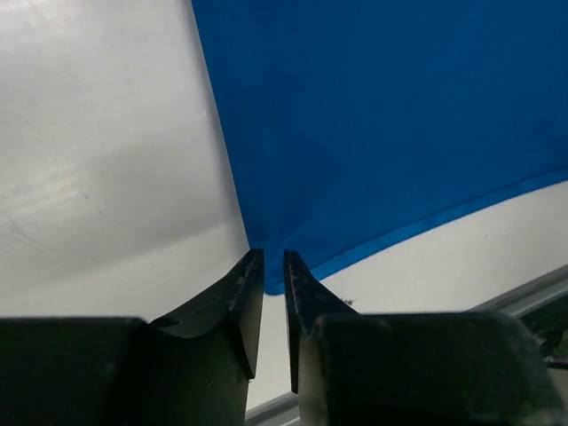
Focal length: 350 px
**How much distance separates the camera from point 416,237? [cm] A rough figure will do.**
22 cm

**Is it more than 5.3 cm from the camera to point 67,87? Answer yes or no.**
yes

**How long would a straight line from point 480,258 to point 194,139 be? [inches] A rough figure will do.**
9 in

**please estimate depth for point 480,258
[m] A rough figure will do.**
0.26 m

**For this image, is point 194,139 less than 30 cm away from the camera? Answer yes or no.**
yes

